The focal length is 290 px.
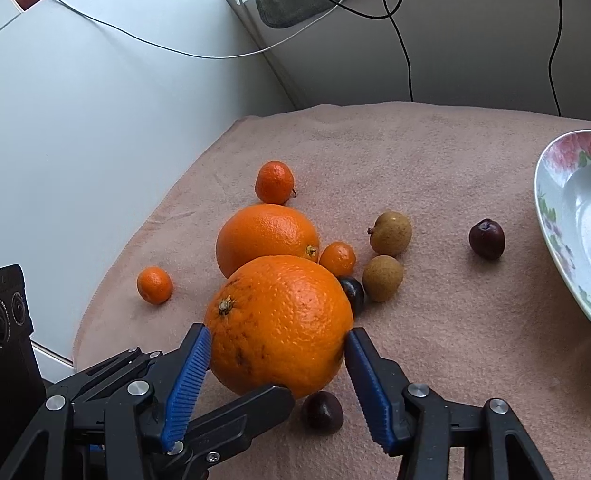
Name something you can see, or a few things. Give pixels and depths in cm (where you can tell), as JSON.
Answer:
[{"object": "white wall", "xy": [34, 124]}, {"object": "cloth", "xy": [438, 157], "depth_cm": 22.5}, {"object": "large orange", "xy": [280, 325], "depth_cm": 10.7}]

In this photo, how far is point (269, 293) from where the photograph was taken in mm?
114

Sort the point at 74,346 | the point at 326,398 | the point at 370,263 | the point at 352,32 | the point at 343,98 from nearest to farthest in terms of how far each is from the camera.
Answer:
the point at 326,398
the point at 370,263
the point at 74,346
the point at 352,32
the point at 343,98

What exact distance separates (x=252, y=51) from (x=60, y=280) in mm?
504

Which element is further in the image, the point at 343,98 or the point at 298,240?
the point at 343,98

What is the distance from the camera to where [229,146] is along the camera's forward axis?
0.422 meters

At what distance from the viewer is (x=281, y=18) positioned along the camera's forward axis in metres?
0.397

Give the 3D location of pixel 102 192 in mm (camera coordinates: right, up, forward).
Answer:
(-253, 67, 324)

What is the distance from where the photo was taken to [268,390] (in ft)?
0.313

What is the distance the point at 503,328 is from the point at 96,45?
0.512 meters

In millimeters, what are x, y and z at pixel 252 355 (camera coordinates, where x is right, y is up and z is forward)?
(-16, -44, 105)

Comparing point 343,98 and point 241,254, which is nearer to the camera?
point 241,254

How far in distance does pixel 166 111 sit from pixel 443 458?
1.525ft

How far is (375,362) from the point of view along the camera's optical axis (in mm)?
91

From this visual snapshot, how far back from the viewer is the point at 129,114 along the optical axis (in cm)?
33.1

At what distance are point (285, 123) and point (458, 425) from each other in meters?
0.395

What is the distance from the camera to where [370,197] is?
23.3cm

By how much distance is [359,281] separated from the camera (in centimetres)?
19.1
